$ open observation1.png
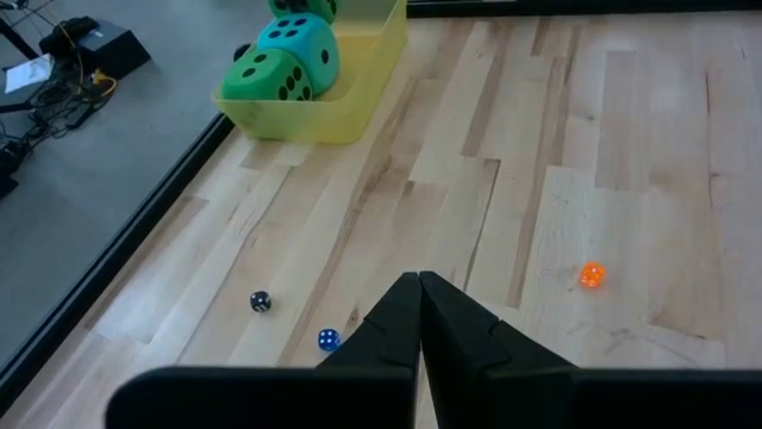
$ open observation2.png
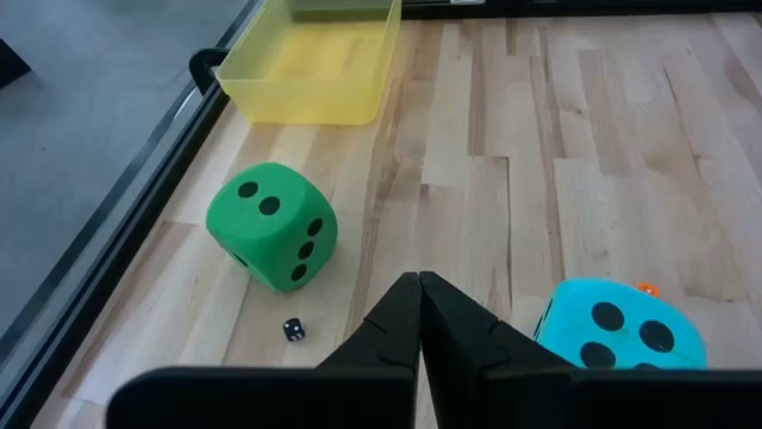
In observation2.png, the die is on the right.
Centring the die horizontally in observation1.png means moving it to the right.
